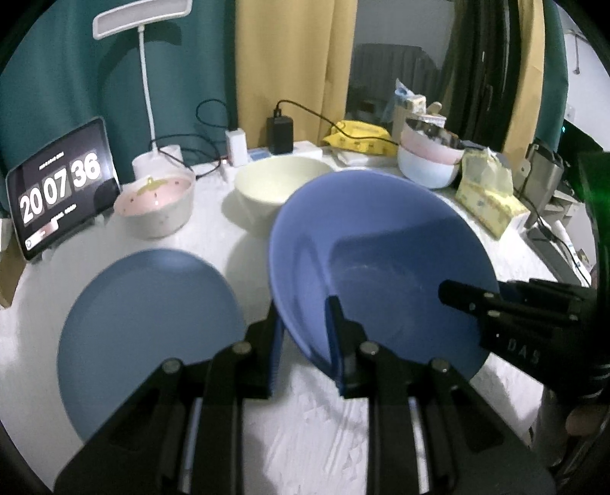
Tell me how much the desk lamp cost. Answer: I can't tell the lamp's price from a photo.
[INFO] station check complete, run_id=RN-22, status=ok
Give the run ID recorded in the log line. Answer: RN-22
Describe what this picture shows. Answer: A black gripper holds a tilted blue bowl over a white table with a flat blue plate, other bowls, a lamp and a tablet showing the time, in front of teal and yellow curtains.
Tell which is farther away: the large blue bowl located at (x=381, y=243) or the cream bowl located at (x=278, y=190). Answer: cream bowl
